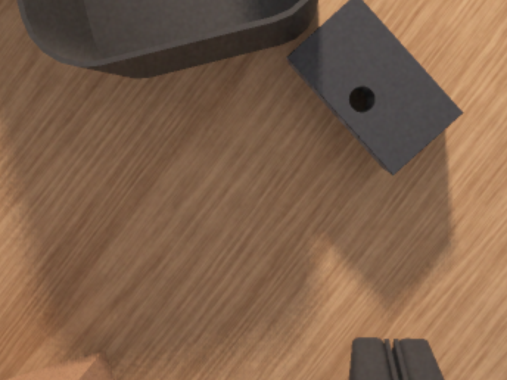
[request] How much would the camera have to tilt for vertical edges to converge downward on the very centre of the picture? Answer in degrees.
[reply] Approximately 9°
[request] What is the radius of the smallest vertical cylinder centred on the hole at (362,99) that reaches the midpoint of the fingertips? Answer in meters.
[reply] Approximately 0.057 m
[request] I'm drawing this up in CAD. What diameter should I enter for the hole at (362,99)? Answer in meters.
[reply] Approximately 0.013 m
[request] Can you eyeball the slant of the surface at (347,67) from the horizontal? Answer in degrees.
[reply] Approximately 0°
